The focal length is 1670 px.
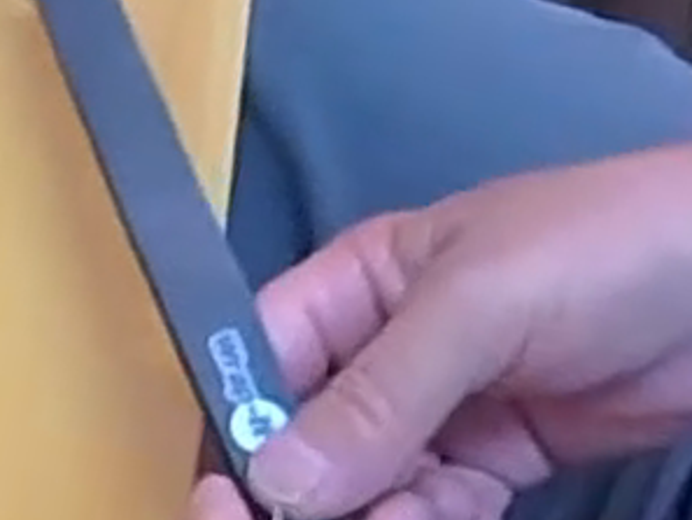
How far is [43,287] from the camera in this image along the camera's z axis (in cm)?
45.1

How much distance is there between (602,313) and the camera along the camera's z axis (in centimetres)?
34.4

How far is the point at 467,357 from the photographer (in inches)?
13.31

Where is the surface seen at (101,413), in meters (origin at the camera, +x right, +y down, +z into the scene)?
(-0.066, 0.042, 0.446)

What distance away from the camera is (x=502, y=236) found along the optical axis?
13.70 inches

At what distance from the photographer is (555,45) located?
564 millimetres

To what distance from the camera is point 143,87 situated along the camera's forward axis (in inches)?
15.75

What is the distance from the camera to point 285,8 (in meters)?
0.53

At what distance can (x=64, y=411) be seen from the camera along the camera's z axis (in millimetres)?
445

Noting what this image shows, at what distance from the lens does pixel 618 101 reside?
1.828ft
